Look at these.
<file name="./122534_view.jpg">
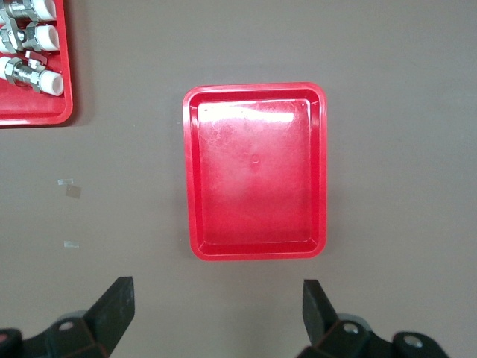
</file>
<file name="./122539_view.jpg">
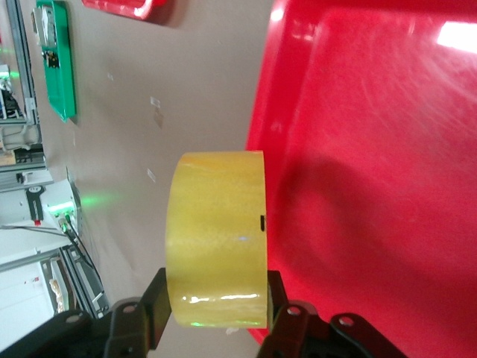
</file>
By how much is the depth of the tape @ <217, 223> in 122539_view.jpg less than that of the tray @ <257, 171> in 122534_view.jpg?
43.1 cm.
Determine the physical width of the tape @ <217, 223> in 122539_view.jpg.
Approximately 4.7 cm.
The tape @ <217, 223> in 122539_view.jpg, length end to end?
Approximately 9.4 cm.
